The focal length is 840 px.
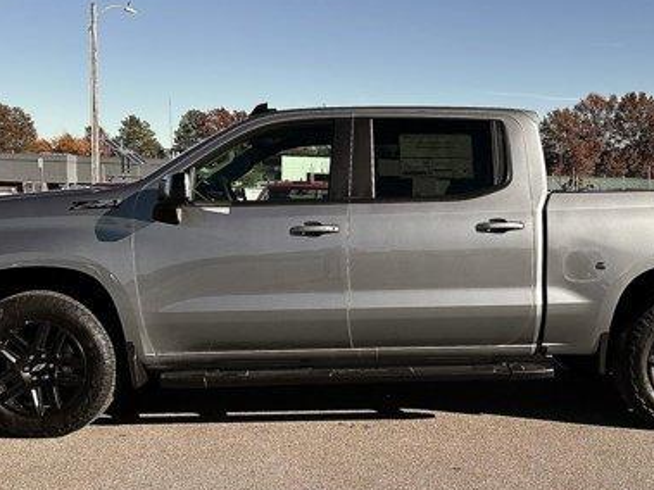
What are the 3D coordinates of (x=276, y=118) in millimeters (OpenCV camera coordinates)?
(-300, -770, 5164)

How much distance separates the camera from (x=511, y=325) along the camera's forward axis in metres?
5.00

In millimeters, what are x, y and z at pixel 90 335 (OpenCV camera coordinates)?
(-1375, 532, 4959)

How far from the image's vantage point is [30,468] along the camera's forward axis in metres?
4.58

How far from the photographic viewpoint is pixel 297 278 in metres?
4.94

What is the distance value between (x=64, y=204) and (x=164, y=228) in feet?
2.05

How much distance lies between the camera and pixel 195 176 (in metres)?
5.05

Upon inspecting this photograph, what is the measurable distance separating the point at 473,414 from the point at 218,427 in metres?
1.66

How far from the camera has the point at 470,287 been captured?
495 centimetres

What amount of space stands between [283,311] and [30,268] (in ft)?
5.04

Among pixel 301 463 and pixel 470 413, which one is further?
pixel 470 413

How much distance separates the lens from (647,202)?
4.99 meters

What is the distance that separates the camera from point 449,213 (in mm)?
4949

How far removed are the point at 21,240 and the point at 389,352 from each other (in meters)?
2.25

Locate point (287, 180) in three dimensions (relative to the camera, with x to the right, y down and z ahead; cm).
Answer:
(-24, -39, 516)

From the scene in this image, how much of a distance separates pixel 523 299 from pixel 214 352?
1890 millimetres

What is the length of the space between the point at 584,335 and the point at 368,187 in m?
1.61

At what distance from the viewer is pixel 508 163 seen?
5056 mm

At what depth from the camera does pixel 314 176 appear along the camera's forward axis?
5159mm
